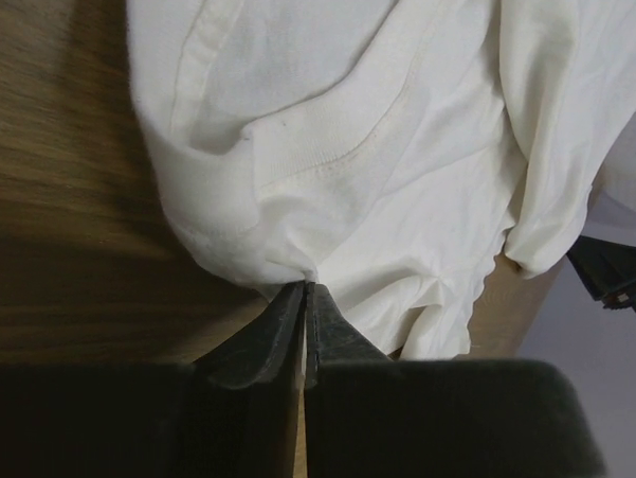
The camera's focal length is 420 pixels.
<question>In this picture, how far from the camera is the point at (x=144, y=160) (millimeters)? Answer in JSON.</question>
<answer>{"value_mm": 97}</answer>
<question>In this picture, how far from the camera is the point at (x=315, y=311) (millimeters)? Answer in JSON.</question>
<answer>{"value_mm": 112}</answer>
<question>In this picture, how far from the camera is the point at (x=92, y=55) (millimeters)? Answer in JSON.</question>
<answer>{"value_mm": 81}</answer>
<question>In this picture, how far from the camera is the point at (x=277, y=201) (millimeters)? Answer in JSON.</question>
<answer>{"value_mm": 128}</answer>
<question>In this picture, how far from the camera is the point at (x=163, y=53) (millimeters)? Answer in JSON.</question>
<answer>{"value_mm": 90}</answer>
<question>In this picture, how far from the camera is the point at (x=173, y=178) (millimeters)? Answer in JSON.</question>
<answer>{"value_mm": 98}</answer>
